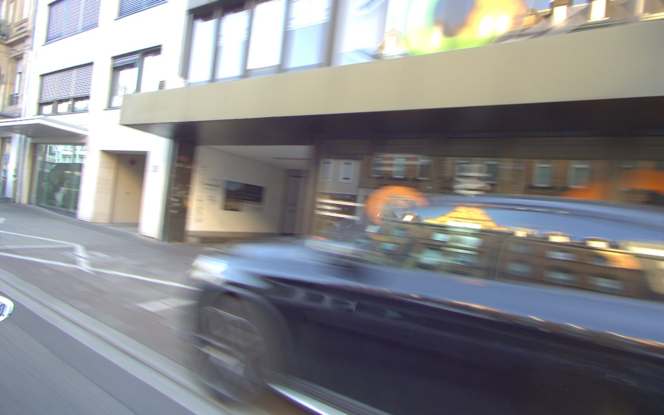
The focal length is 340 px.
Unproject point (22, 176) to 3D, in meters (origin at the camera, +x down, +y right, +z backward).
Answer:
(-1.83, -14.59, -15.99)

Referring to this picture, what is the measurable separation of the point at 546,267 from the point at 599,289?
0.22m

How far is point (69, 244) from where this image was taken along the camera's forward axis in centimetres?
846

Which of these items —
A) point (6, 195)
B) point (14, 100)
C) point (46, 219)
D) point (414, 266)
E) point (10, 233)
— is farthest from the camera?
point (14, 100)

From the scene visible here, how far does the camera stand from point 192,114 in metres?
7.29

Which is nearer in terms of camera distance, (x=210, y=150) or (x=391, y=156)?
(x=391, y=156)

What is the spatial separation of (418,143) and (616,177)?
302 cm

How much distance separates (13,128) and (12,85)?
7.36 meters

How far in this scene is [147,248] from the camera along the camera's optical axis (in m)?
9.10

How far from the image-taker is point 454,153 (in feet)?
21.8

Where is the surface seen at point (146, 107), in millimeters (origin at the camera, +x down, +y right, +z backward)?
(-2536, -4504, -8237)

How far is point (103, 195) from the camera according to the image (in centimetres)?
1273

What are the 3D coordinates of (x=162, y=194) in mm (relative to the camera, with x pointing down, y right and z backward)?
(-662, -5193, -10354)

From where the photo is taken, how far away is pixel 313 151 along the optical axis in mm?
7508

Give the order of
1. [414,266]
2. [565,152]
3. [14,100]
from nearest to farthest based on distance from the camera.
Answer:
1. [414,266]
2. [565,152]
3. [14,100]

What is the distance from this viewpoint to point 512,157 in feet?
17.9

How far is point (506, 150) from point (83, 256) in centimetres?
856

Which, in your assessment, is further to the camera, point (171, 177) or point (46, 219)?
point (46, 219)

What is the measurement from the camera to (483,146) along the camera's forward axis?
19.5 ft

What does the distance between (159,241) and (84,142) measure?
244 inches

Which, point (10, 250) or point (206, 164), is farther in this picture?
point (206, 164)

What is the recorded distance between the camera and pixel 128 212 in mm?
13782

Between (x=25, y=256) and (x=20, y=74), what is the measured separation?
602 inches
